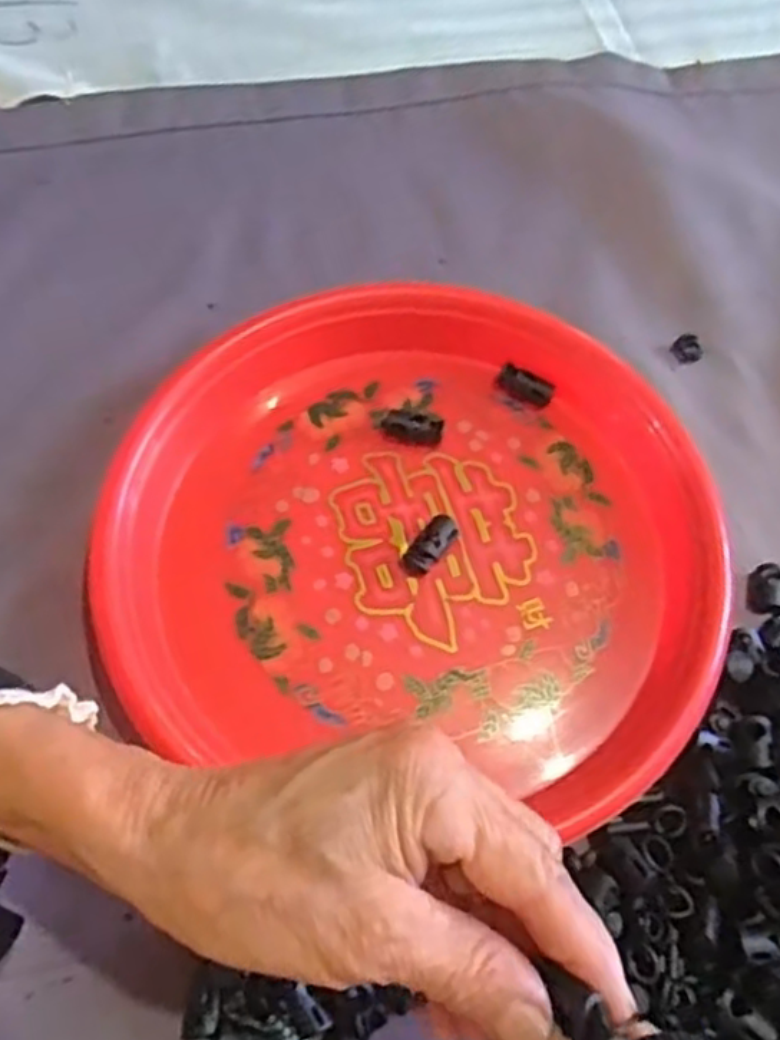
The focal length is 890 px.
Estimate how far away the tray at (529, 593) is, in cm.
38.8
